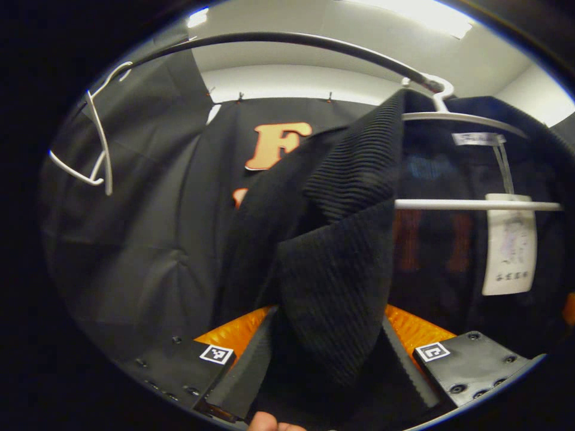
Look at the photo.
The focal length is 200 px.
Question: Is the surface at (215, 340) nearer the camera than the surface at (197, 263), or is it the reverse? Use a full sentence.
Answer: Between the surface at (197, 263) and the surface at (215, 340), the nearer to the camera turns out to be the surface at (215, 340).

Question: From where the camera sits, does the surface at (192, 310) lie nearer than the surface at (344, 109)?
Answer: Yes

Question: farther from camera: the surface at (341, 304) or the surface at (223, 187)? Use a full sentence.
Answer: Of the surface at (341, 304) and the surface at (223, 187), the more remote from the camera is the surface at (223, 187).

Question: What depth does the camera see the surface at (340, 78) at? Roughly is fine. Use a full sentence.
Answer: Measured from the camera, the surface at (340, 78) is 126 centimetres away.

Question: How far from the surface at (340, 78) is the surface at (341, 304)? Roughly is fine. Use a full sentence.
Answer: Measured in 3D, the distance from the surface at (341, 304) to the surface at (340, 78) is 191 centimetres.

